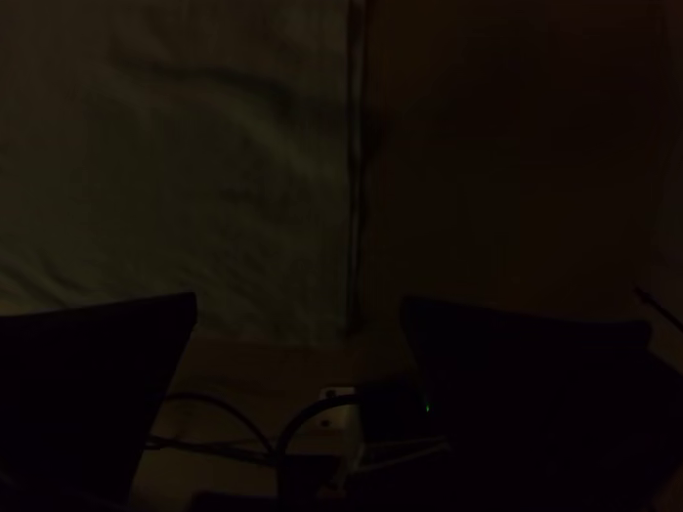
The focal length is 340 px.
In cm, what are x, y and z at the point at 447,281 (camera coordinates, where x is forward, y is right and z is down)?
(21.0, 6.8, 1.8)

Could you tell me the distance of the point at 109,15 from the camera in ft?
0.382

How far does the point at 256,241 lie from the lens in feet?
0.609

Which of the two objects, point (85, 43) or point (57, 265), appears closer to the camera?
point (85, 43)

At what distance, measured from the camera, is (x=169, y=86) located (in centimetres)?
14.3

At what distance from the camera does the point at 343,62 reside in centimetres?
14.8

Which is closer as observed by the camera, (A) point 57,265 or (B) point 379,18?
(B) point 379,18

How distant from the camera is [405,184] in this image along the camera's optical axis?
7.07 inches

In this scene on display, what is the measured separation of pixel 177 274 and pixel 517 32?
25.5 centimetres

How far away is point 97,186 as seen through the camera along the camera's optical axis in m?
0.161

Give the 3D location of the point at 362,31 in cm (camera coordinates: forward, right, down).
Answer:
(14.1, 1.4, -11.1)

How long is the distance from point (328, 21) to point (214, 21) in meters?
0.059

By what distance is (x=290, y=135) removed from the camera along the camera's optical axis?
0.531ft

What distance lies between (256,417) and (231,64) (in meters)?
0.259

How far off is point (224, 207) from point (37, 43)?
17.5cm

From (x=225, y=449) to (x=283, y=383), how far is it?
0.398ft

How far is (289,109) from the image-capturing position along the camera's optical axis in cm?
15.6

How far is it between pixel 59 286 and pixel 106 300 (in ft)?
0.154

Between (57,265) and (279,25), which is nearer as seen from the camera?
(279,25)

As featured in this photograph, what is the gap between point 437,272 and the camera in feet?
0.676

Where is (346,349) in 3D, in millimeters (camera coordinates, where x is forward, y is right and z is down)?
(226, 4, 64)
